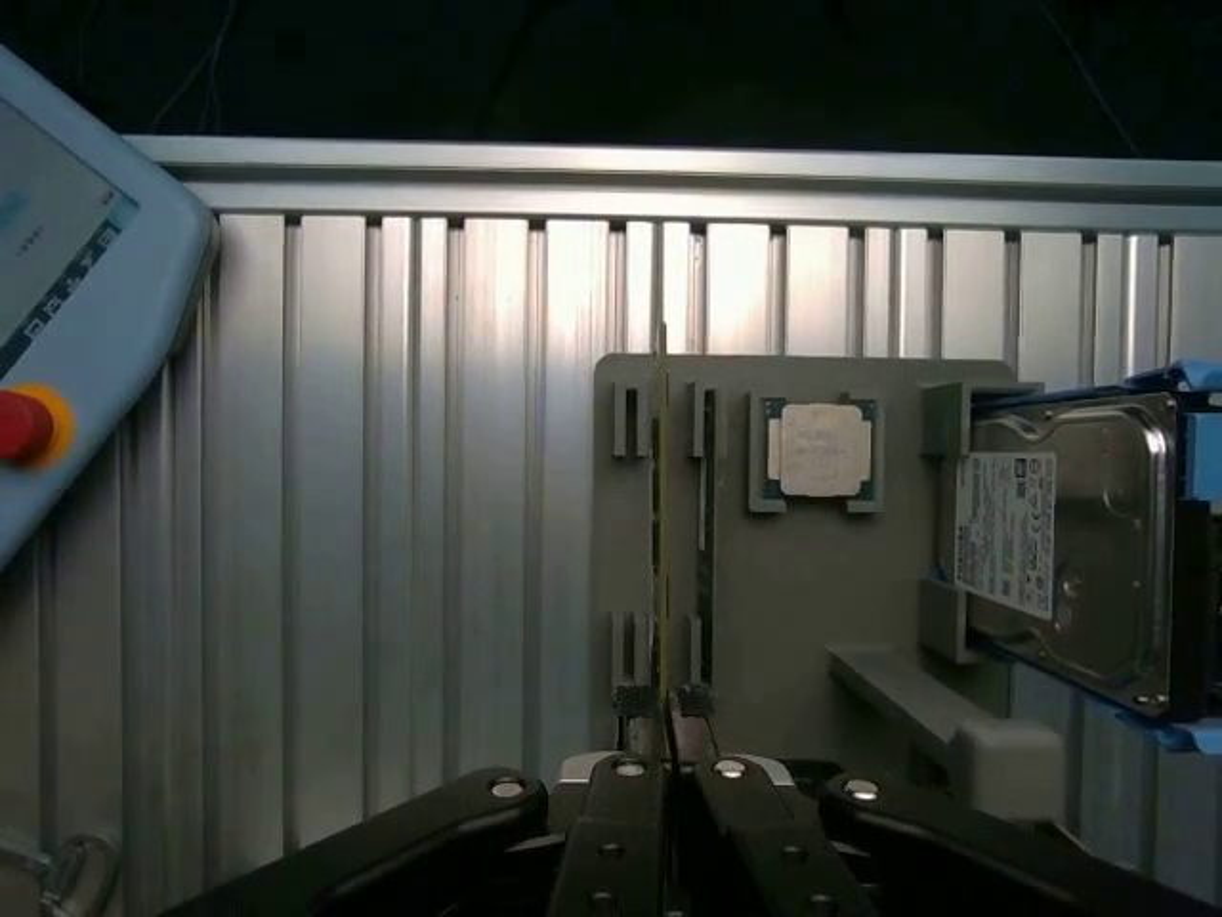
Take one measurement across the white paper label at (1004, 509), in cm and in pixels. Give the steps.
Physical size: about 6.1 cm
Endpoints: (1003, 603), (1006, 452)
Size in the image = sqrt((1006 - 1003)^2 + (603 - 452)^2) = 151 px
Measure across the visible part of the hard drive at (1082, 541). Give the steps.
Physical size: about 10.3 cm
Endpoints: (1082, 392), (1082, 686)
Size in the image = 686 - 392 = 294 px
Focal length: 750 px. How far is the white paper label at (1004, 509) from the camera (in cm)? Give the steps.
Depth = focal length * physical size / size in the image = 750 * 6.1 / 151 = 30.3 cm
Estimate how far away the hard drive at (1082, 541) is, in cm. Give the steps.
Depth = focal length * physical size / size in the image = 750 * 10.3 / 294 = 26.3 cm
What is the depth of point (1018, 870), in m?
0.08
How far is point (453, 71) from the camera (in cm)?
114.7
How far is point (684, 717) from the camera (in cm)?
13.6
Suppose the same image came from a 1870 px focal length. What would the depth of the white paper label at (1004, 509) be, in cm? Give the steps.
Depth = focal length * physical size / size in the image = 1870 * 6.1 / 151 = 75.5 cm
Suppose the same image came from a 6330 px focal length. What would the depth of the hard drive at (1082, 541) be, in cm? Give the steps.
Depth = focal length * physical size / size in the image = 6330 * 10.3 / 294 = 221.8 cm
